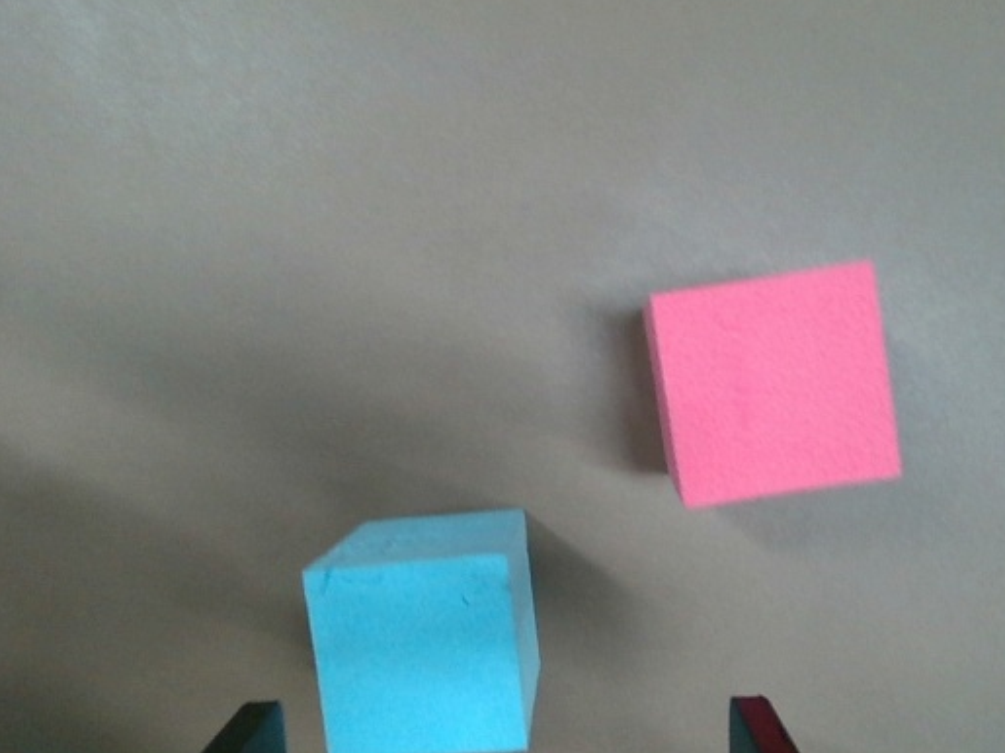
Which piece, right or left, would the deep pink block at (769, 363) land in if the picture were sliced top to bottom at a point between the light blue block at (422, 617) and the deep pink block at (769, 363)?
right

After the wrist spins the camera half a turn around its viewing axis, where would the light blue block at (422, 617) be relative to the deep pink block at (769, 363): right or left?
right

Suppose the image is mirrored top-to-bottom; is the light blue block at (422, 617) then positioned lower in it than the deep pink block at (769, 363)?
no

